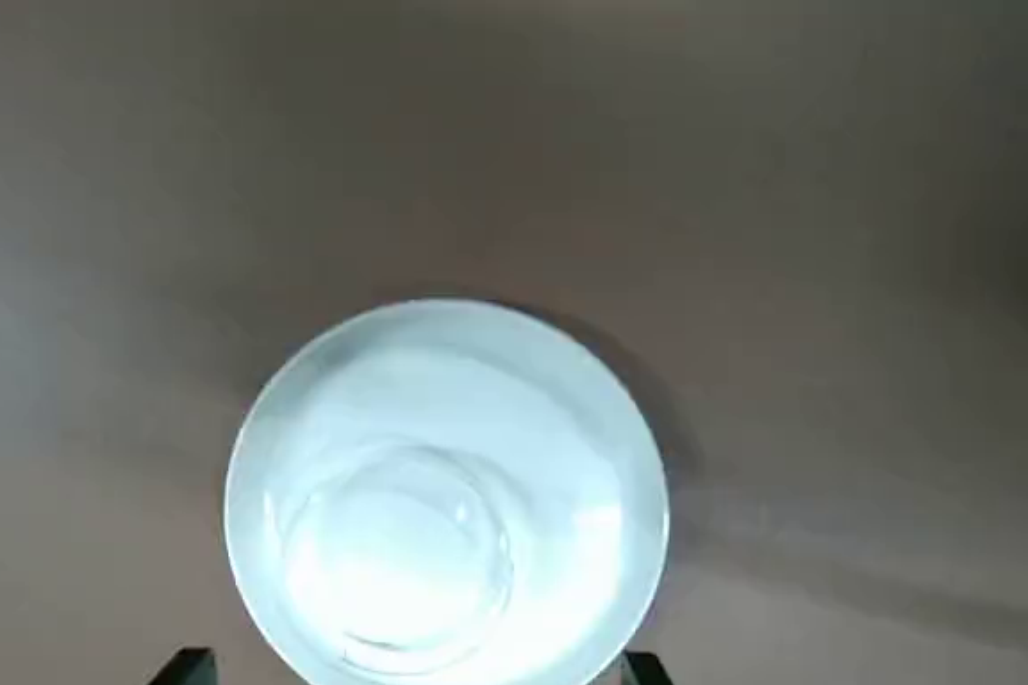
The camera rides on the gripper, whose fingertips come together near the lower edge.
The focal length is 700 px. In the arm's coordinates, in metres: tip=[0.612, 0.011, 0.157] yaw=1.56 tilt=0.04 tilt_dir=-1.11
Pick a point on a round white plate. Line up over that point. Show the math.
Round white plate: pixel (447, 509)
Spot straight below the gripper: (459, 501)
Gap right in the picture ≈ -0.006 m
Gap up in the picture ≈ -0.004 m
Picture right, in the arm's axes = (cos(yaw), sin(yaw)) = (cos(1.56), sin(1.56)) = (0.011, 1.000)
Picture up, in the arm's axes = (-sin(yaw), cos(yaw)) = (-1.000, 0.011)
Move = gap right × picture right + gap up × picture up = -0.006 × (0.011, 1.000) + (-0.004) × (-1.000, 0.011) = (0.004, -0.006) m
New position = tip + move = (0.612, 0.011) + (0.004, -0.006) = (0.616, 0.005) m
Distance to move = √(0.004² + (-0.006)²) = 0.007 m
Lined up before moving (within 0.02 m)? 0.007 < 0.02, so yes
